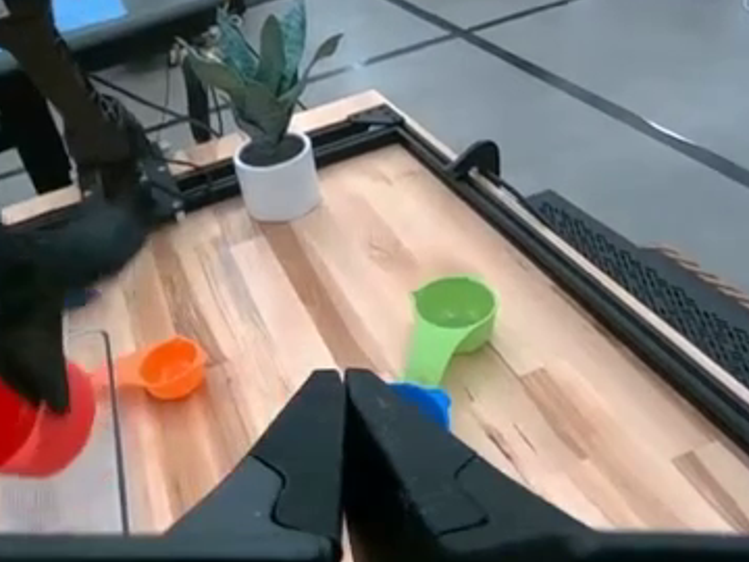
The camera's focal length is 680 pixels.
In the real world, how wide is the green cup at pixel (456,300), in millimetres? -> 67 mm
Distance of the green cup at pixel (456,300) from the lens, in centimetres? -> 61.9 cm
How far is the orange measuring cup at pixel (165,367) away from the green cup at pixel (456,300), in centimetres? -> 27.8 cm
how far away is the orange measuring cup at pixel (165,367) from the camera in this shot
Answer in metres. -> 0.642 m
